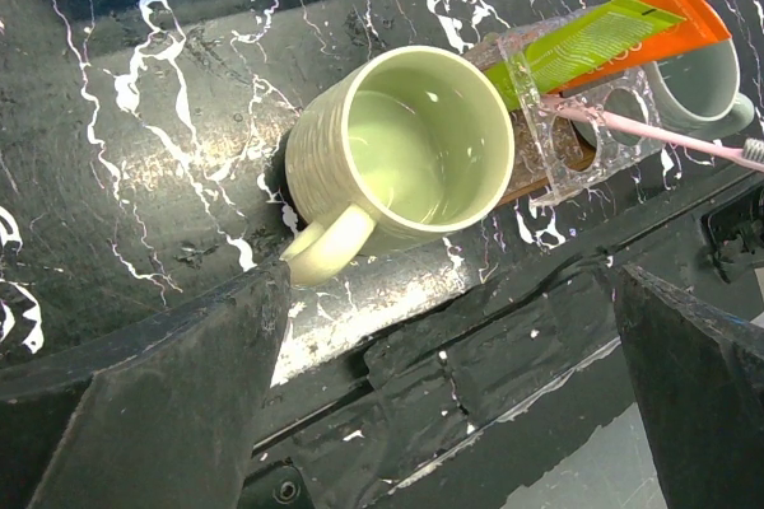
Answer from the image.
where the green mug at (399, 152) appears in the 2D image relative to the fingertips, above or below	Above
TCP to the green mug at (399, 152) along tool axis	0.159 metres
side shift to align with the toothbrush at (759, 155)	Right: 0.174 metres
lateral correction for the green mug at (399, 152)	Left: 0.034 metres
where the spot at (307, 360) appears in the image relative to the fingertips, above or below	Below
